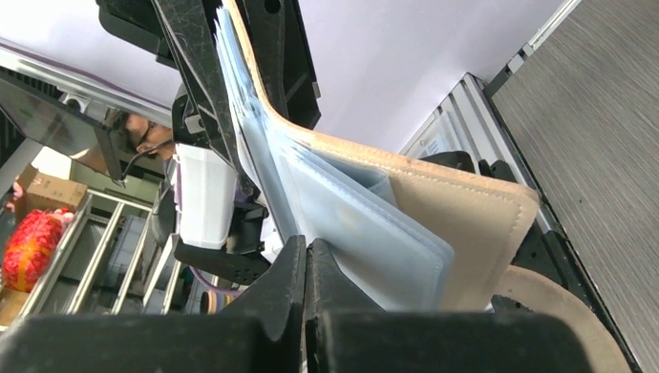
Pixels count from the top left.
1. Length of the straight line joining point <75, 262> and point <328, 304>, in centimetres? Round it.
The real-world distance between point <75, 262> and point <328, 304> is approximately 434 cm.
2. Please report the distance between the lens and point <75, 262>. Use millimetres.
From the lens, point <75, 262> is about 3674 mm away.
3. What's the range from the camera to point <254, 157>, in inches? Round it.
Point <254, 157> is at a depth of 6 in.
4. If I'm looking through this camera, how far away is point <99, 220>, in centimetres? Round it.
The distance between the lens and point <99, 220> is 399 cm.
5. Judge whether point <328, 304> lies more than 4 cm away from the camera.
yep
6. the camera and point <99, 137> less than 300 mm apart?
nope
